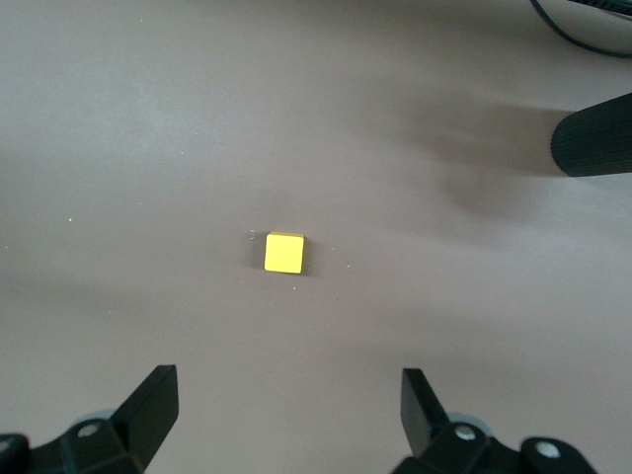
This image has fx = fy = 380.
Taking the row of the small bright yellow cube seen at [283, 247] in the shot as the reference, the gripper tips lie below it.
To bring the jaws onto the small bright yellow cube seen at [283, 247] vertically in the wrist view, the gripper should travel 0.7cm up.
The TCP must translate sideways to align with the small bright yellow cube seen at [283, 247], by 3.2cm left.
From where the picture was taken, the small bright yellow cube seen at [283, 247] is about 51.6cm away.
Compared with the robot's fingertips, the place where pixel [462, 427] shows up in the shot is lower.
